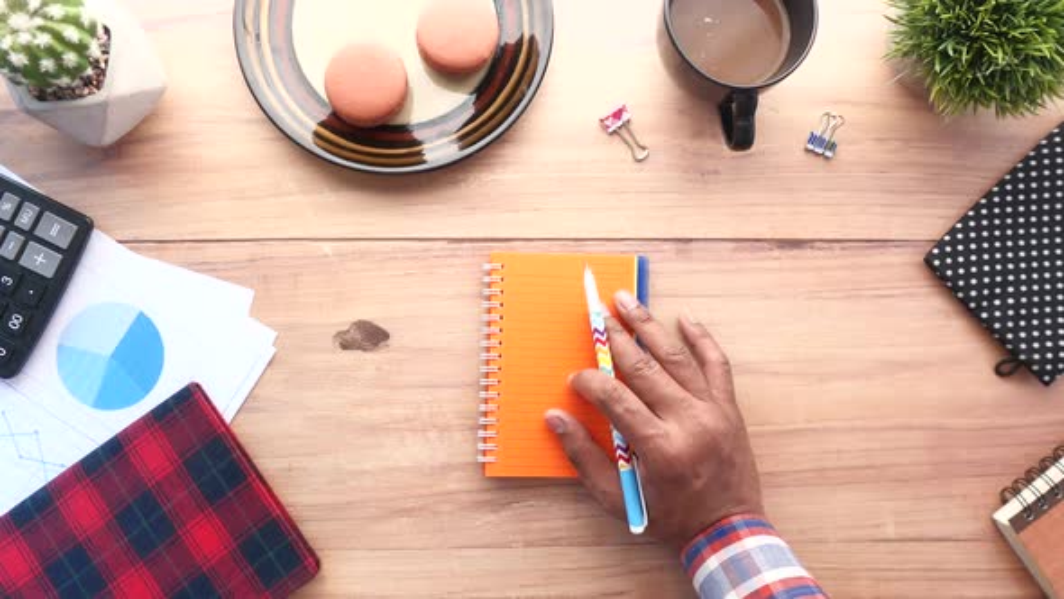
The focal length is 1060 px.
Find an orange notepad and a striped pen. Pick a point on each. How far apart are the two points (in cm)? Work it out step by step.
Orange notepad: pixel (541, 354), depth ~ 58.3 cm
Striped pen: pixel (619, 441), depth ~ 57.2 cm
Gap across the image ~ 6.2 cm
Depth gap = 58.3 - 57.2 = 1.1 cm
Total distance = sqrt(gap across the image**2 + depth gap**2) = sqrt(6.2**2 + 1.1**2) = 6.3 cm
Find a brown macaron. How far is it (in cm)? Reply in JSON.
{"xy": [366, 83], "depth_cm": 56.5}
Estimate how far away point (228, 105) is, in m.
0.596
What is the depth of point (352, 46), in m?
0.571
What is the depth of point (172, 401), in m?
0.568
